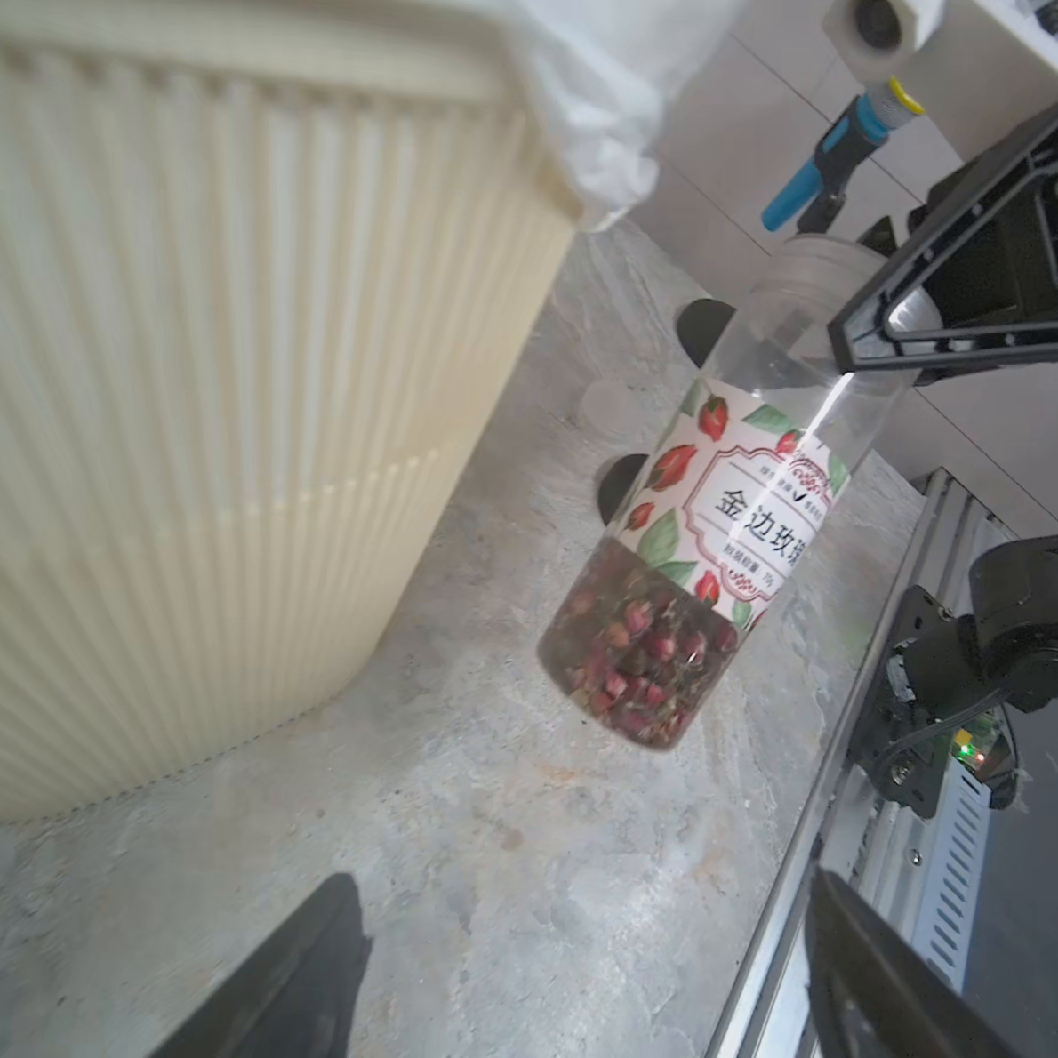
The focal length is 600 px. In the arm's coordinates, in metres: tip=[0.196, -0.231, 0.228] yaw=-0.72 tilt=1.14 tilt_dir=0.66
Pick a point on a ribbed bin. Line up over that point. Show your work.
Ribbed bin: at (164, 248)
Going straight down, the gripper lands at: (390, 967)
Offset right in the picture ~ -0.074 m
Offset up in the picture ~ 0.057 m
Picture right, in the arm's axes = (cos(yaw), sin(yaw)) = (cos(-0.72), sin(-0.72)) = (0.752, -0.659)
Picture up, in the arm's axes = (-sin(yaw), cos(yaw)) = (0.659, 0.752)
Move = offset right * picture right + offset up * picture up = -0.074 * (0.752, -0.659) + 0.057 * (0.659, 0.752) = (-0.018, 0.092) m
New position = tip + move = (0.196, -0.231) + (-0.018, 0.092) = (0.178, -0.139) m
Distance to move = sqrt((-0.018)**2 + 0.092**2) = 0.094 m
Lined up before the move (within 0.02 m)? 0.094 >= 0.02, so no
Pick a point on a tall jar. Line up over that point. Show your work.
Tall jar: at (763, 448)
Going straight down, the gripper lands at: (390, 967)
Offset right in the picture ~ 0.068 m
Offset up in the picture ~ 0.127 m
Picture right, in the arm's axes = (cos(yaw), sin(yaw)) = (cos(-0.72), sin(-0.72)) = (0.752, -0.659)
Picture up, in the arm's axes = (-sin(yaw), cos(yaw)) = (0.659, 0.752)
Move = offset right * picture right + offset up * picture up = 0.068 * (0.752, -0.659) + 0.127 * (0.659, 0.752) = (0.135, 0.051) m
New position = tip + move = (0.196, -0.231) + (0.135, 0.051) = (0.331, -0.180) m
Distance to move = sqrt(0.135**2 + 0.051**2) = 0.144 m
Lined up before the move (within 0.02 m)? 0.144 >= 0.02, so no
